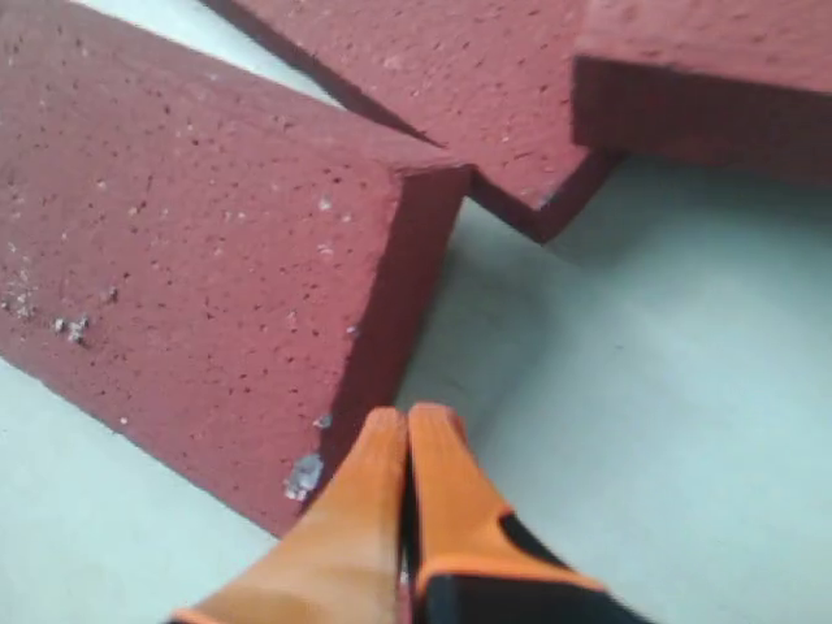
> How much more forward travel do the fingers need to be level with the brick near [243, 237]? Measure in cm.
6.8 cm along the approach axis.
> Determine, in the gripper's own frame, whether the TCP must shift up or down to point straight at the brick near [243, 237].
Move up.
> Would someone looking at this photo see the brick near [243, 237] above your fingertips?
Yes.
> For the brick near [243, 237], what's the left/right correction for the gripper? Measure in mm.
About 45 mm to the left.
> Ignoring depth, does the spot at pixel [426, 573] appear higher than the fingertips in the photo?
No.
